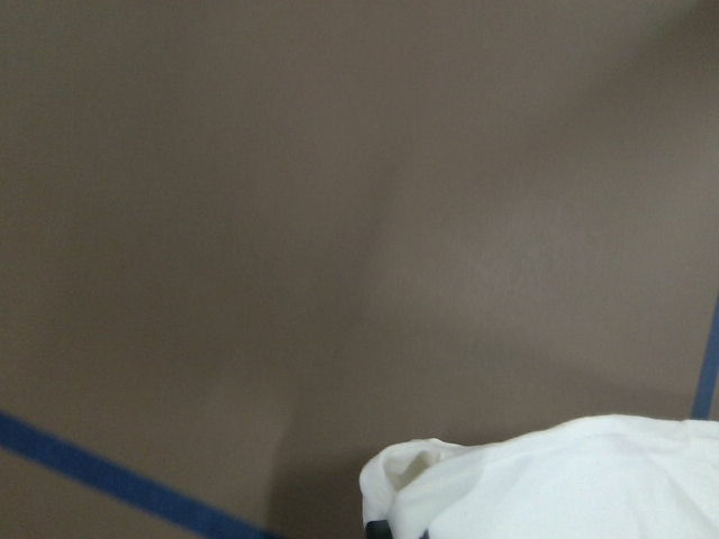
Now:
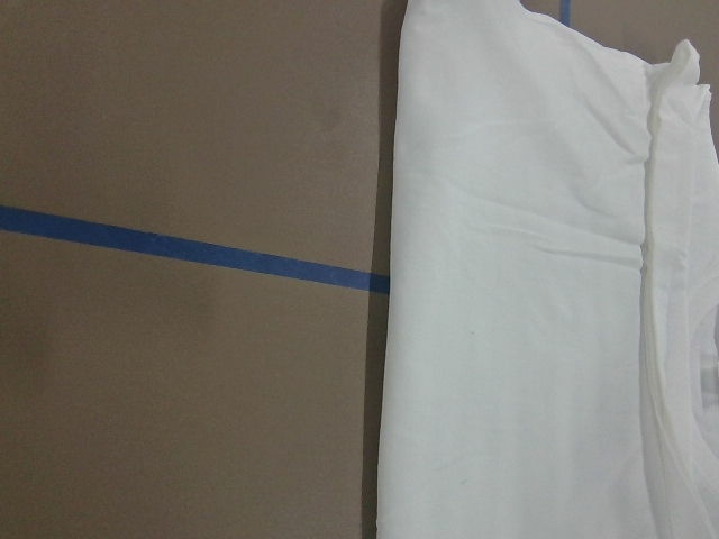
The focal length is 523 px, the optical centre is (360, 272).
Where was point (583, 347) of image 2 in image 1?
out of view
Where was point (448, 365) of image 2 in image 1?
out of view
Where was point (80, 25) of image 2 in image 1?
[15, 305]
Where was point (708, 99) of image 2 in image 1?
out of view
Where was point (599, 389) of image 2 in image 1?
out of view
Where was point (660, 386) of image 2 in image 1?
out of view
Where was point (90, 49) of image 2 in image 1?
[15, 338]
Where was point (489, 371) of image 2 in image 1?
out of view
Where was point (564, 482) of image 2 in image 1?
out of view
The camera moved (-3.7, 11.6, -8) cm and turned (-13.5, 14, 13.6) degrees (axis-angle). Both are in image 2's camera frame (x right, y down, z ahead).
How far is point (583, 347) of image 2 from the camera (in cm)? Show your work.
Same point in image 1: out of view, so can't triangulate
Depth by eye: about 34.7 cm
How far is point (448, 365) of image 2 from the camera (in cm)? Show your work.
Same point in image 1: out of view, so can't triangulate
Depth by eye: about 29.1 cm
